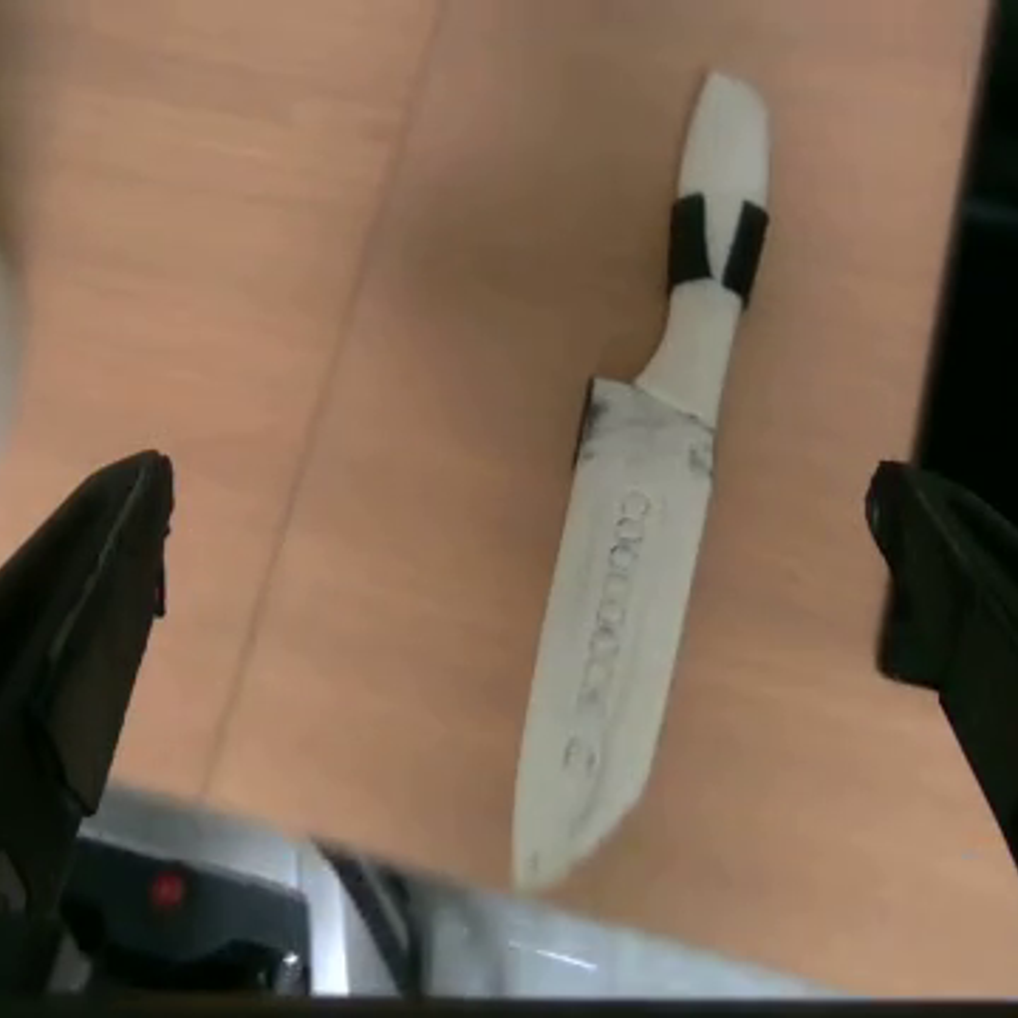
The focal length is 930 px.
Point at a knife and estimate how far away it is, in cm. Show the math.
Position in the image: (637, 513)
Edges: (556, 881), (728, 76)
Size in pixels = √((728 - 556)² + (881 - 76)²) = 823 px
Actual size ≈ 28.8 cm
Depth = focal length × actual size / size in pixels = 930 × 28.8 / 823 = 32.5 cm
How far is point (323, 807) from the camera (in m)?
0.307
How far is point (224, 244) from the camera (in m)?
0.350
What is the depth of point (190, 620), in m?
0.321
